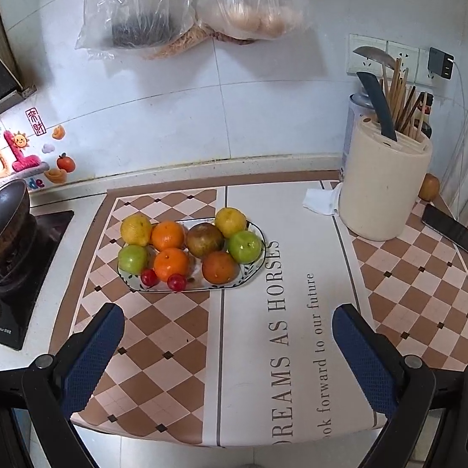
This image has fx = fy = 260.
(1) Which horizontal direction does the green apple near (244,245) take toward the beige container near (385,172) in this image, right or left?
1) right 2) left
Solution: 1)
(2) Relative to the plate near (197,283), tell me if the beige container near (385,172) is right or left in the image.
1) right 2) left
Solution: 1)
(3) In the image, going from the beige container near (385,172) to the green apple, is the direction up or down?
1) down 2) up
Solution: 1)
(4) Starting from the beige container near (385,172), which way in the image do you go to reach the plate near (197,283): up or down?
1) down 2) up
Solution: 1)
(5) Quick one: the green apple wider than 0.034 meters?
1) No 2) Yes
Solution: 2)
